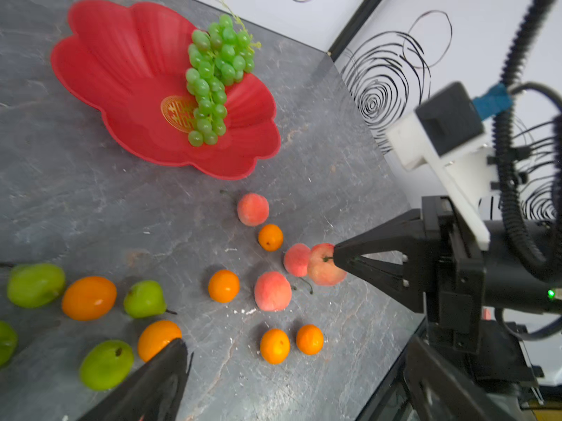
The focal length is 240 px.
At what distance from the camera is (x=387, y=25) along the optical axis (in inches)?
25.59

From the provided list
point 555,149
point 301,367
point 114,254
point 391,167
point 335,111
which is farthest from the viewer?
point 391,167

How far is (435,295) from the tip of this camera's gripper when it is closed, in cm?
12.5

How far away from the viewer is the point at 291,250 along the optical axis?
1.045 ft

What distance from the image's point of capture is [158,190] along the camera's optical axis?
0.931 feet

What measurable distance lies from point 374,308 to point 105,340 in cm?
36.2

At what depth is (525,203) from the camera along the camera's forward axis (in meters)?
0.494

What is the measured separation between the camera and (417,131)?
0.454ft

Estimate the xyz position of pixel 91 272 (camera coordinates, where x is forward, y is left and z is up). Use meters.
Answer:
(0.223, 0.168, -0.052)

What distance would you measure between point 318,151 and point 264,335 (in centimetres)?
34.9

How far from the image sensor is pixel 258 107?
1.281 feet

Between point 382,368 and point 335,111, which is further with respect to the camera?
point 335,111

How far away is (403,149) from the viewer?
0.146 m

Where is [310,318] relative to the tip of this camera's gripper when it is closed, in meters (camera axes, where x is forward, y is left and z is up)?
(0.226, -0.035, -0.088)

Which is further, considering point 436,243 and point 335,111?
point 335,111

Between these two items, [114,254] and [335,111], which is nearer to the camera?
[114,254]

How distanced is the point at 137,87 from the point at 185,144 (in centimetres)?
8.9

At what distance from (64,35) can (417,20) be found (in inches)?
28.88

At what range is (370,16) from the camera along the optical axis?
679mm

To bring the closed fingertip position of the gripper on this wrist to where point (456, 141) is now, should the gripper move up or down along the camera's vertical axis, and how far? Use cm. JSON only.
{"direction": "up", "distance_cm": 8.9}

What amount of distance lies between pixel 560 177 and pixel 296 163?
14.40 inches

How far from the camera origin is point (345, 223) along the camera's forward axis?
17.47 inches

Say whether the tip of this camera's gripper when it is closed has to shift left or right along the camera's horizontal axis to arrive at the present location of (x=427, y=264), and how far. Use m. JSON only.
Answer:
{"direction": "right", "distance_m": 0.096}

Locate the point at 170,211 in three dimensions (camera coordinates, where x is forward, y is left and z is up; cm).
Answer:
(28.2, 12.5, -0.1)

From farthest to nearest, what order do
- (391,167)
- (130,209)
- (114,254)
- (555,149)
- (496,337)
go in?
1. (391,167)
2. (496,337)
3. (130,209)
4. (114,254)
5. (555,149)

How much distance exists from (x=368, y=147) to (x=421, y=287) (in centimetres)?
52.5

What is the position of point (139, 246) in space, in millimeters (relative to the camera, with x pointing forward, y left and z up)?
(251, 143, -34)
